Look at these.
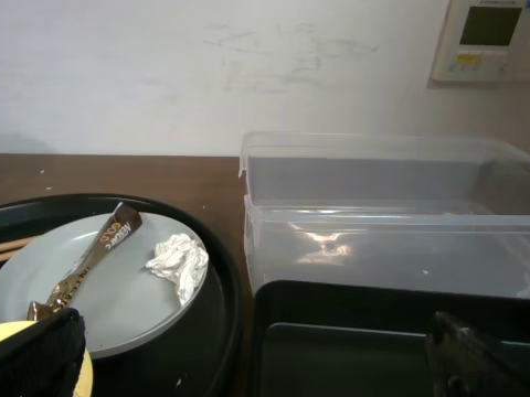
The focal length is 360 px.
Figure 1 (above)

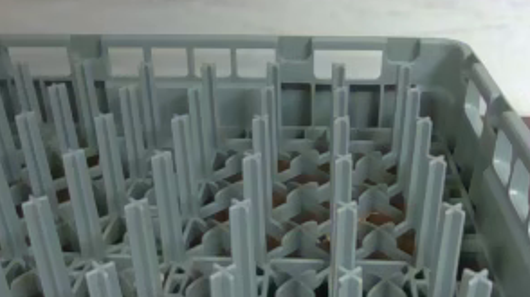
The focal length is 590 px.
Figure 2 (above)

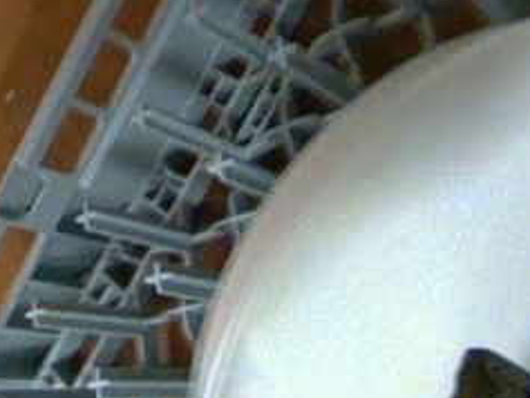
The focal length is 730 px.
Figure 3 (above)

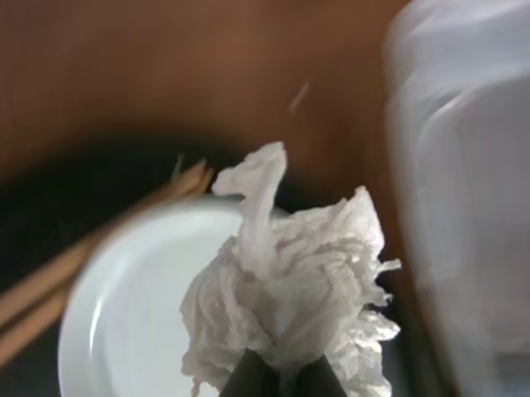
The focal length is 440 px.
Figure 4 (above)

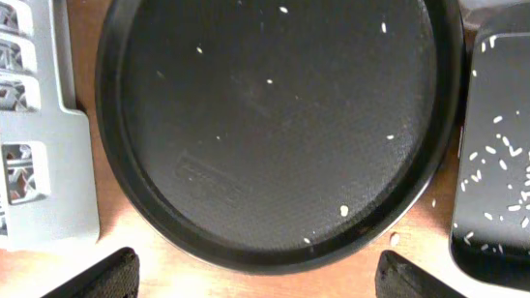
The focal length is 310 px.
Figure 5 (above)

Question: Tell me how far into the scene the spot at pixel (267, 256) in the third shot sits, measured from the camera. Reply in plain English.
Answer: Seen from the camera, the spot at pixel (267, 256) in the third shot lies at a depth of 20.6 centimetres.

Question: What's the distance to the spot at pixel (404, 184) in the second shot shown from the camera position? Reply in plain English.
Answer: The distance from the camera to the spot at pixel (404, 184) in the second shot shown is 45.4 centimetres.

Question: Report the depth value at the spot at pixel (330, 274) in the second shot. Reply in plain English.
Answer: The picture puts the spot at pixel (330, 274) in the second shot at a depth of 36.3 centimetres.

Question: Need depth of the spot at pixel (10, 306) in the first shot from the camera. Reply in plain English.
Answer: The scene depth at the spot at pixel (10, 306) in the first shot is 29.6 centimetres.

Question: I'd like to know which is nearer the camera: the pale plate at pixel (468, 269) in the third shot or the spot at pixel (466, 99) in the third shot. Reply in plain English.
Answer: The pale plate at pixel (468, 269) in the third shot and the spot at pixel (466, 99) in the third shot differ in depth, and the closer of them is the spot at pixel (466, 99) in the third shot.

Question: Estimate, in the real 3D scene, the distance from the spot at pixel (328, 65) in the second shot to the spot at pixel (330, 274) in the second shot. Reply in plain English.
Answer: Taking depth into account, the spot at pixel (328, 65) in the second shot and the spot at pixel (330, 274) in the second shot are 24.9 centimetres apart.

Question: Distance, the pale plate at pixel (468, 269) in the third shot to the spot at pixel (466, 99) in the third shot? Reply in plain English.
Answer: distance from the pale plate at pixel (468, 269) in the third shot to the spot at pixel (466, 99) in the third shot is roughly 6.7 centimetres

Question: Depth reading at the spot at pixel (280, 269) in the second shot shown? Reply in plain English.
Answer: Looking through the camera, the spot at pixel (280, 269) in the second shot shown is about 37.0 centimetres away.

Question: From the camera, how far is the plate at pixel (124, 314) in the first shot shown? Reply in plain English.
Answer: The distance between the lens and the plate at pixel (124, 314) in the first shot shown is 30.3 centimetres.

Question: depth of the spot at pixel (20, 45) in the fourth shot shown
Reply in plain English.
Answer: The scene depth at the spot at pixel (20, 45) in the fourth shot shown is 30.7 centimetres.

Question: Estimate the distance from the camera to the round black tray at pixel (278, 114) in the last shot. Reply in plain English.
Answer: From the lens, the round black tray at pixel (278, 114) in the last shot is about 30.2 centimetres away.

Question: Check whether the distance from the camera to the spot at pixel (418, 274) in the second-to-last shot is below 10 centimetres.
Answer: no

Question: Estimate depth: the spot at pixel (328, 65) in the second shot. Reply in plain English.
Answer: The z-distance from the camera to the spot at pixel (328, 65) in the second shot is 55.5 centimetres.

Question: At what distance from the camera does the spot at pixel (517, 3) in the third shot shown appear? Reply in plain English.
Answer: The distance between the camera and the spot at pixel (517, 3) in the third shot shown comes out to 33.1 centimetres.

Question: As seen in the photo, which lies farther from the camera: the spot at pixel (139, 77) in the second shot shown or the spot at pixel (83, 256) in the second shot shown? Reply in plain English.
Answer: Measured from the camera, the farther of the spot at pixel (139, 77) in the second shot shown and the spot at pixel (83, 256) in the second shot shown is the spot at pixel (139, 77) in the second shot shown.

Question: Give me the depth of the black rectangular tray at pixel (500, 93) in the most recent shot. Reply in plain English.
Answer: Seen from the camera, the black rectangular tray at pixel (500, 93) in the most recent shot lies at a depth of 23.9 centimetres.

